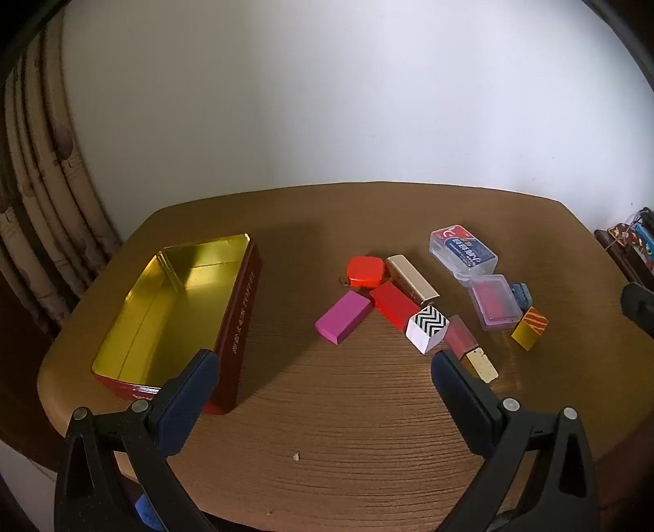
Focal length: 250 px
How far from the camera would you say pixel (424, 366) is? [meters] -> 0.250 meters.
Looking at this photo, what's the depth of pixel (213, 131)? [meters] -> 0.534 meters from the camera.
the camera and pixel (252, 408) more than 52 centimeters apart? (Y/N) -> N
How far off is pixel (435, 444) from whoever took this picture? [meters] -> Approximately 0.185 meters.
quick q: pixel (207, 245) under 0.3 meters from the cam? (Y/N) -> N
